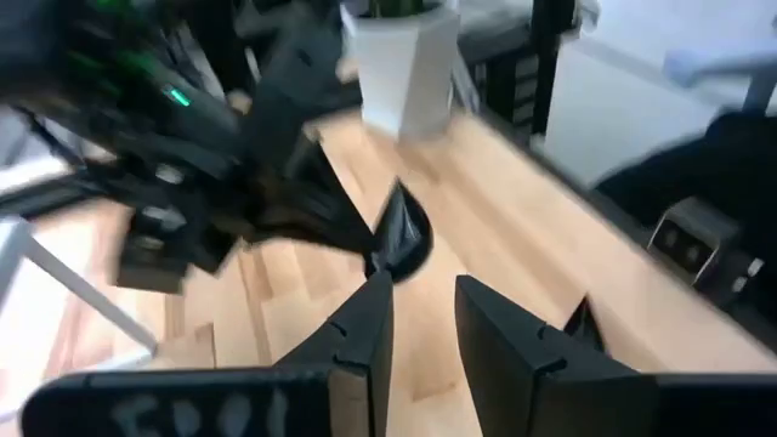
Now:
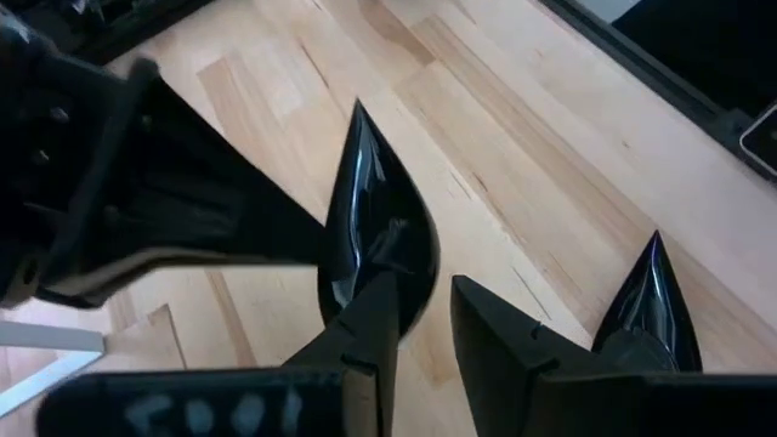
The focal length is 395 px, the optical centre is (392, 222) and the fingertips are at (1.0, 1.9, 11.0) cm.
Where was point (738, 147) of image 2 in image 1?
[650, 246]
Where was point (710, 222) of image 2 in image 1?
[629, 294]
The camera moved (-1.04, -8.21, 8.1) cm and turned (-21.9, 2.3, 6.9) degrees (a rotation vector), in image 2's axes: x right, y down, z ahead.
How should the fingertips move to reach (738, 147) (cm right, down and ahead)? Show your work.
In image 1: (650, 246)
Lens distortion: small
Without the rotation = (650, 246) rotated by (21.9, -2.3, -6.9) degrees = (636, 60)
Parallax in x = 636 - 738 = -102 px
Pixels from centre = 636 - 392 = 244 px
Depth = (focal length * move right - pixels from centre * move ahead) / parallax = (395 * (-1.04) - 244 * 8.1) / (-102) = (-410.8 - 1976.4) / (-102) = -2387.2 / (-102) = 23.4 cm
Right of the camera: about 20.9 cm
Down from the camera: about -4.5 cm
From the fingertips = (right, down, depth) - fingertips = (20.9, -4.5, 23.4) - (1.0, 1.9, 11.0) = (19.9, -6.4, 12.4) cm
Between the fingers? no
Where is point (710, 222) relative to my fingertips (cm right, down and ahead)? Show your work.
In image 1: (629, 294)
Lens distortion: small
Without the rotation = (629, 294) rotated by (21.9, -2.3, -6.9) degrees = (609, 113)
Parallax in y = 113 - 222 = -109 px
Pixels from centre = 113 - 222 = -109 px
Depth = (focal length * move down - pixels from centre * move ahead) / parallax = (395 * (-8.21) - (-109) * 8.1) / (-109) = (-3242.95 - (-882.9)) / (-109) = -2360.05 / (-109) = 21.7 cm
Right of the camera: about 17.8 cm
Down from the camera: about 0.0 cm
From the fingertips = (right, down, depth) - fingertips = (17.8, 0.0, 21.7) - (1.0, 1.9, 11.0) = (16.8, -1.9, 10.7) cm
Between the fingers? no
